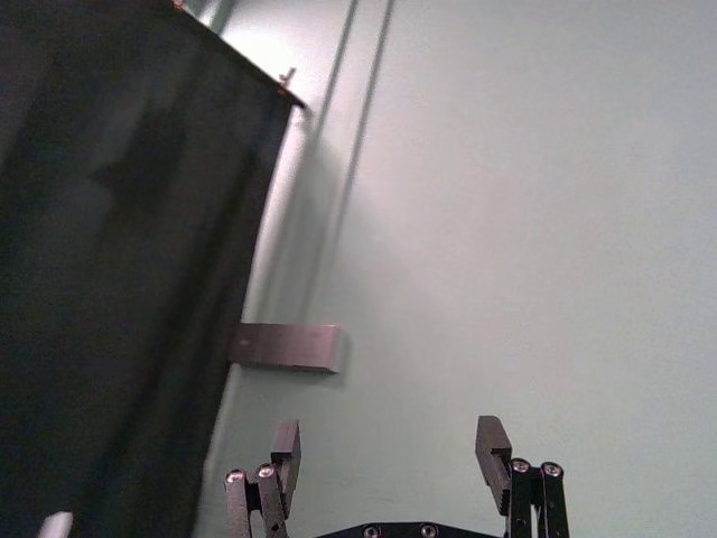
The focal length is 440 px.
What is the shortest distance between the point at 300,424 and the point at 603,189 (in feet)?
2.285

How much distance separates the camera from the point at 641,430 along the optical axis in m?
0.604

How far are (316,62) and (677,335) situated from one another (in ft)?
3.761

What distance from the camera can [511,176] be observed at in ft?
2.814

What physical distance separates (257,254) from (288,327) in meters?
0.256

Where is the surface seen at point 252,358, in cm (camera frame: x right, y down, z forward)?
(-21.9, 18.4, 92.2)

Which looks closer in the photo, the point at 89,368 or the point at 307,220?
the point at 89,368

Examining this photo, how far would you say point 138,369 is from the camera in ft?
2.843

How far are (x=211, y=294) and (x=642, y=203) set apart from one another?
851 mm

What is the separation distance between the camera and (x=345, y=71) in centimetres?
123.1

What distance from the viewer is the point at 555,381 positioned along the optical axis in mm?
679

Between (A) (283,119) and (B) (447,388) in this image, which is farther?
(A) (283,119)

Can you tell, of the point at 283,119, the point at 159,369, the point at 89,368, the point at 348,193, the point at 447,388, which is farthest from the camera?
the point at 283,119

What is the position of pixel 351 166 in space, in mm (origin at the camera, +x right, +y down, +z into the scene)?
(-16, -252, 1073)

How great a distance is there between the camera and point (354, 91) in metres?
1.178

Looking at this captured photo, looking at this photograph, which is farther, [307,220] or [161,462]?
[307,220]

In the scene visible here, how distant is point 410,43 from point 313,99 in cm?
30.4

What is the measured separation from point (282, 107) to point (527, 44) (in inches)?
24.86

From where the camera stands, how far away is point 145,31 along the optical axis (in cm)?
96.2

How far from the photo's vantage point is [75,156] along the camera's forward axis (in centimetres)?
82.2

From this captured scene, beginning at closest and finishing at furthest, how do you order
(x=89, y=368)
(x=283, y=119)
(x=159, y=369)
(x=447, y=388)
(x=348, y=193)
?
1. (x=447, y=388)
2. (x=89, y=368)
3. (x=159, y=369)
4. (x=348, y=193)
5. (x=283, y=119)

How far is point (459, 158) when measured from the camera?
932 mm

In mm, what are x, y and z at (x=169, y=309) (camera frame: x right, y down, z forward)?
(-393, 83, 919)
